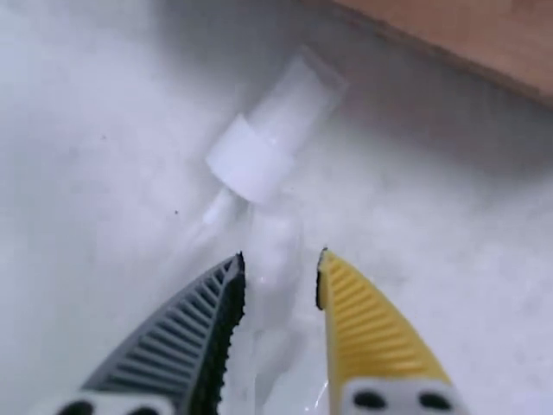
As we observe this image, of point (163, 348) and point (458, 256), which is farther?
point (458, 256)

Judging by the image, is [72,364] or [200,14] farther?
[72,364]

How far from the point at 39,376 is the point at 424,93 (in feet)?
0.636

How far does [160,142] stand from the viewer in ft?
0.429

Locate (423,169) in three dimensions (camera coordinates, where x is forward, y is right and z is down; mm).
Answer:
(126, 47, -13)

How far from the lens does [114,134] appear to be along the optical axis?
0.430ft

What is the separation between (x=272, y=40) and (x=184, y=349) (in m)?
0.089

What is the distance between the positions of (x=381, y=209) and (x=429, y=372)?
6.0 cm

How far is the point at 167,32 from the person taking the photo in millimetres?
119

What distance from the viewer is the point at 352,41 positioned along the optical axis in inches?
4.54

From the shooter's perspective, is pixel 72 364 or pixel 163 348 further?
pixel 72 364

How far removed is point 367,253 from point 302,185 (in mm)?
34

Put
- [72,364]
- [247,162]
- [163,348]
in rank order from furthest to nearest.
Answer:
[72,364] > [247,162] > [163,348]

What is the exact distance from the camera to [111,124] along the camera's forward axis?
0.426 ft

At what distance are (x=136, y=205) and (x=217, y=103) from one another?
4.7 centimetres

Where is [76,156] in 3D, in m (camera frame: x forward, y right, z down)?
(0.135, -0.069, -0.018)

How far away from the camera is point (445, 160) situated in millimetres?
125

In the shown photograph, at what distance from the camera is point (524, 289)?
0.138 metres

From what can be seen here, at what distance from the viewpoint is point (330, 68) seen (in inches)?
4.63

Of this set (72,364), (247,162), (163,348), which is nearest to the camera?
(163,348)

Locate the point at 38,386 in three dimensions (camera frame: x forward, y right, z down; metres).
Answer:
(0.176, -0.108, 0.080)

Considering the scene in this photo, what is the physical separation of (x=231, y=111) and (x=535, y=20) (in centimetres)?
8.9

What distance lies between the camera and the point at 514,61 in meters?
0.107
